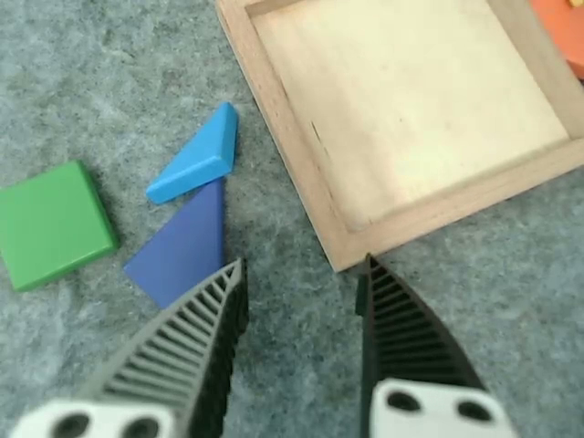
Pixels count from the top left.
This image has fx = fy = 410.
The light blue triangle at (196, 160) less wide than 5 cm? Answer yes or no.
yes

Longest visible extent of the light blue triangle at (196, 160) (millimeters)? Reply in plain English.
Based on the photo, the length of the light blue triangle at (196, 160) is estimated at 39 mm.

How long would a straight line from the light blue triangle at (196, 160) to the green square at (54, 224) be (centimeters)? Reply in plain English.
In the real scene, the light blue triangle at (196, 160) and the green square at (54, 224) are separated by 5.4 cm, point to point.

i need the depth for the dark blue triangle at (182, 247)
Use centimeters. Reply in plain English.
Seen from the camera, the dark blue triangle at (182, 247) lies at a depth of 14.9 cm.

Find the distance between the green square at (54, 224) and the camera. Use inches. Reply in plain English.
Looking through the camera, the green square at (54, 224) is about 5.7 in away.

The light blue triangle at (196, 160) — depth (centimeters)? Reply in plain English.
In this image, the depth of the light blue triangle at (196, 160) is roughly 15.2 cm.

